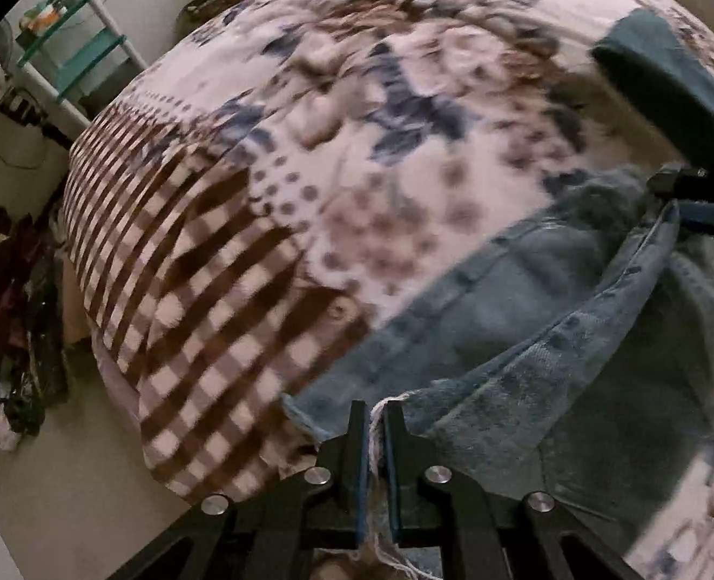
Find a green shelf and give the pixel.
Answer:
(83, 48)

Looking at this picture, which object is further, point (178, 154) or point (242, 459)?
point (178, 154)

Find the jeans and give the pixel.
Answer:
(505, 302)

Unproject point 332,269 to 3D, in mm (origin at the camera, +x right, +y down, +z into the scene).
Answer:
(-18, -15, 245)

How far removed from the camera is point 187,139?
0.316 m

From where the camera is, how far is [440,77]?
29.2cm

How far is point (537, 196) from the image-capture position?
0.794 feet

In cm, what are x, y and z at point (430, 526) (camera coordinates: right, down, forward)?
(1.6, 5.1, 5.7)

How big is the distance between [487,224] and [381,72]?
0.681ft

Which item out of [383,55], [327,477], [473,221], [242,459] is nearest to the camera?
[327,477]

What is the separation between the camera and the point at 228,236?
0.259 meters

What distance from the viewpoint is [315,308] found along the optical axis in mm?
237

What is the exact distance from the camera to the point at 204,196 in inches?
10.72

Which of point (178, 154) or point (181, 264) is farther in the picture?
point (178, 154)

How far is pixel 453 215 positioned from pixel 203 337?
0.699 feet

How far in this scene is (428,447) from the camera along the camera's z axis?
85 millimetres

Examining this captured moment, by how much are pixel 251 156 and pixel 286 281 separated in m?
0.135

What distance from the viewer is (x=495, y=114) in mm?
271

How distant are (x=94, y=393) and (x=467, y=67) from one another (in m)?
1.023

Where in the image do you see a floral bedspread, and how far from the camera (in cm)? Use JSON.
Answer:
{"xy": [370, 119], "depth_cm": 28.4}
